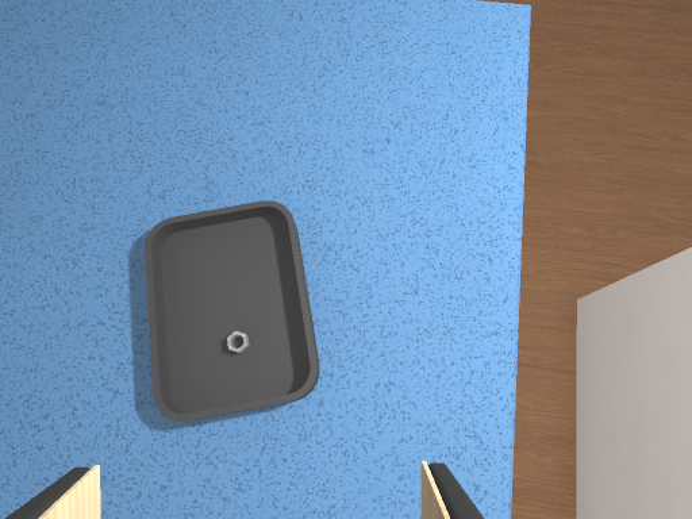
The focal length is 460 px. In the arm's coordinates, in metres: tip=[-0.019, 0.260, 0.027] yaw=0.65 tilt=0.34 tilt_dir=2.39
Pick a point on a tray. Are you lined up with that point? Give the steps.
Tray: at (222, 298)
Going straight down, the gripper lands at: (312, 445)
Gap right in the image ≈ -0.049 m
Gap up in the image ≈ 0.073 m
Image right, in the arm's axes = (cos(yaw), sin(yaw)) = (cos(0.65), sin(0.65)) = (0.796, 0.605)
Image up, in the arm's axes = (-sin(yaw), cos(yaw)) = (-0.605, 0.796)
Move = gap right × image right + gap up × image up = -0.049 × (0.796, 0.605) + 0.073 × (-0.605, 0.796) = (-0.083, 0.028) m
Target = tip + move = (-0.019, 0.260) + (-0.083, 0.028) = (-0.102, 0.288) m
Distance to move = √((-0.083)² + 0.028²) = 0.088 m
Lined up (within 0.02 m)? 0.088 ≥ 0.02, so no
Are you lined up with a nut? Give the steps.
Nut: at (231, 339)
Going straight down, the gripper lands at: (312, 445)
Gap right in the image ≈ -0.040 m
Gap up in the image ≈ 0.051 m
Image right, in the arm's axes = (cos(yaw), sin(yaw)) = (cos(0.65), sin(0.65)) = (0.796, 0.605)
Image up, in the arm's axes = (-sin(yaw), cos(yaw)) = (-0.605, 0.796)
Move = gap right × image right + gap up × image up = -0.040 × (0.796, 0.605) + 0.051 × (-0.605, 0.796) = (-0.063, 0.016) m
Target = tip + move = (-0.019, 0.260) + (-0.063, 0.016) = (-0.082, 0.276) m
Distance to move = √((-0.063)² + 0.016²) = 0.065 m
Lined up (within 0.02 m)? 0.065 ≥ 0.02, so no
